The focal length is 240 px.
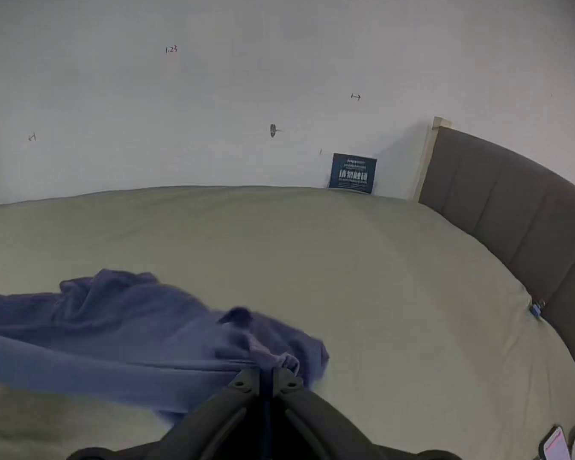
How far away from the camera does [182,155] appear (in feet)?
2.479

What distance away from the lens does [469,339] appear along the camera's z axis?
0.282 meters

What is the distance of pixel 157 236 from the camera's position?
459mm

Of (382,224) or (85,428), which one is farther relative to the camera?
(382,224)

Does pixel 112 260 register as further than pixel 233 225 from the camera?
No

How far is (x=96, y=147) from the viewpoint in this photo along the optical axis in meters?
0.664

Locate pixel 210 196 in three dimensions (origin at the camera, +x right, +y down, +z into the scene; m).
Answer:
(-0.220, -0.099, 0.674)

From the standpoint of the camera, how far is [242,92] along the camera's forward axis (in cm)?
69.6

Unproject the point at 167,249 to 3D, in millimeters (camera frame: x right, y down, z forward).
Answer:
(-226, 31, 423)

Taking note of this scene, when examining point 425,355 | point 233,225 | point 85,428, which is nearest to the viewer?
point 85,428

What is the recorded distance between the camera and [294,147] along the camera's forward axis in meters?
0.810

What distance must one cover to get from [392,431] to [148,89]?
3.206ft

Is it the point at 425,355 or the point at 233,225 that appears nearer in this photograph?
the point at 425,355

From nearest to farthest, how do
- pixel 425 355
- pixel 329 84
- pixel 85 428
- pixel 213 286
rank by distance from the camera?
pixel 85 428 < pixel 425 355 < pixel 213 286 < pixel 329 84

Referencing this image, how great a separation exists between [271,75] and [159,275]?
0.677m

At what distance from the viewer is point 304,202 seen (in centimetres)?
69.5

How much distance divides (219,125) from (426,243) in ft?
2.277

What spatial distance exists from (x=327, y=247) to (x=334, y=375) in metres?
0.273

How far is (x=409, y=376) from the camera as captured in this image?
0.771 feet

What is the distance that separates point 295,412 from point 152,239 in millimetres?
475

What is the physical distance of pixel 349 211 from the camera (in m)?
0.662

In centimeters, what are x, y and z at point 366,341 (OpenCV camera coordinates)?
(10.5, 14.2, 28.2)

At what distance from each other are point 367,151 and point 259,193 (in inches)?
17.40
